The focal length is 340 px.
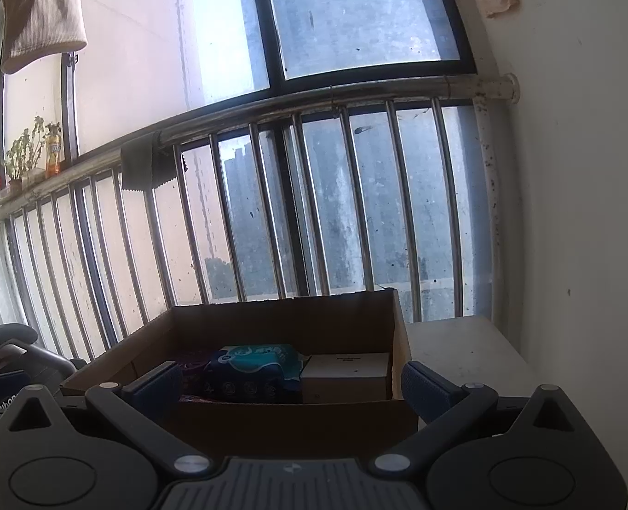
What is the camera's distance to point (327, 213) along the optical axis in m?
1.349

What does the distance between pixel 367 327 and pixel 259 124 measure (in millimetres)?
1035

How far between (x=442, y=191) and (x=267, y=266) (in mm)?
789

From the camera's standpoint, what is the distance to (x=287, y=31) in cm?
126.1

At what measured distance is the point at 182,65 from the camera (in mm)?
1372

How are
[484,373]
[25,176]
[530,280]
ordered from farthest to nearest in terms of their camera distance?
[25,176], [530,280], [484,373]

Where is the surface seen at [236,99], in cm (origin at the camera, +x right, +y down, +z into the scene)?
(-32.5, -67.7, 132.4)

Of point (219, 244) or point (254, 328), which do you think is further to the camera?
point (219, 244)

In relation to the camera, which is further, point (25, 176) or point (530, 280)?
point (25, 176)

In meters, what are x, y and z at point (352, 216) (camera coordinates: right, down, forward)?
(0.152, -0.151, 1.321)

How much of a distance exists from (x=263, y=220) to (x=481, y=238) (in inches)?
34.92

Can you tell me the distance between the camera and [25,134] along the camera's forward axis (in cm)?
160.3

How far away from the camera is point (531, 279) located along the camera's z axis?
1104mm

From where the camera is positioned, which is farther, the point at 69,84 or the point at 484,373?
the point at 69,84

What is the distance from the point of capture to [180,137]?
1290 millimetres

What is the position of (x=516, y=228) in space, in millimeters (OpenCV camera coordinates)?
(797, -119, 1158)

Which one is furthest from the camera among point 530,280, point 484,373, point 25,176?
point 25,176

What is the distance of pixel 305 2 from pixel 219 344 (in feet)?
4.769

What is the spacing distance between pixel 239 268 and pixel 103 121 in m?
1.172

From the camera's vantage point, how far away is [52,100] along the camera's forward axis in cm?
154.0

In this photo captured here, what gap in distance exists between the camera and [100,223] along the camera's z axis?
1.640 meters

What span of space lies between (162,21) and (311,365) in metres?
1.825

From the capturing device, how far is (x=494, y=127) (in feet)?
3.594
